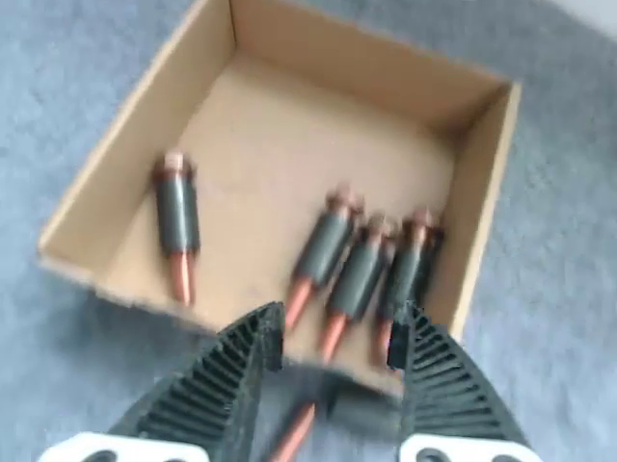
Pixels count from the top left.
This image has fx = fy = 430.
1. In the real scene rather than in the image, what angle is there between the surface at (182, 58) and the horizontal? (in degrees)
around 90°
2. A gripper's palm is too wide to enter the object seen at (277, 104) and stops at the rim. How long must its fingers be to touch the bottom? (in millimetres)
around 50 millimeters
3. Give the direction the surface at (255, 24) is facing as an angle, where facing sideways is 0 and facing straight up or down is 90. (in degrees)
around 1°
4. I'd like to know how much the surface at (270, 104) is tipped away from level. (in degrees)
around 1°
